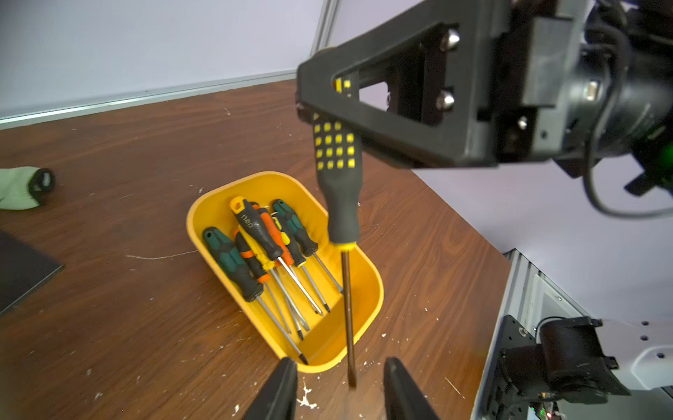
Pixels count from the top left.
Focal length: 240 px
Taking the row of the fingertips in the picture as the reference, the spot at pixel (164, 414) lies below it.
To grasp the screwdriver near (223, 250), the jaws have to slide left.
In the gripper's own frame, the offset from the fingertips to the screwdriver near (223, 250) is 0.144 m left, 0.072 m down and 0.192 m forward.
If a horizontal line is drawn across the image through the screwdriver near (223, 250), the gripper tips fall below it.
